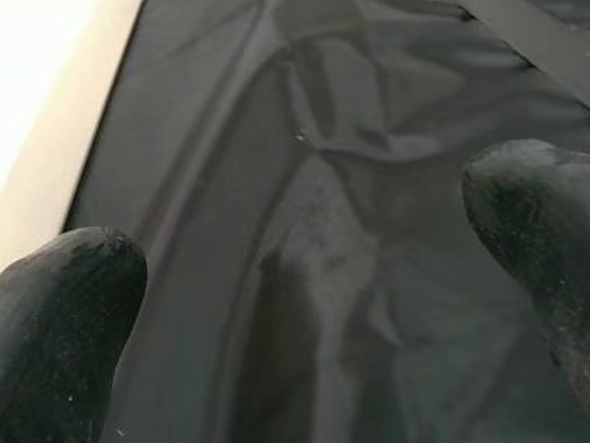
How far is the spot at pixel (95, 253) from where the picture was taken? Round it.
~8 cm

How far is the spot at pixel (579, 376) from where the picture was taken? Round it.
~8 cm

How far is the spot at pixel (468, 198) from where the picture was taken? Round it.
~11 cm

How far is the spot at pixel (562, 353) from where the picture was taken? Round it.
~8 cm

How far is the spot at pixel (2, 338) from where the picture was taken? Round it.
~6 cm

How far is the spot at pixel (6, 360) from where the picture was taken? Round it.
~6 cm

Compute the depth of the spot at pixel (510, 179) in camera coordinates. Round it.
~9 cm

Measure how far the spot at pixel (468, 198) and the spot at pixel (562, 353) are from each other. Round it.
~4 cm

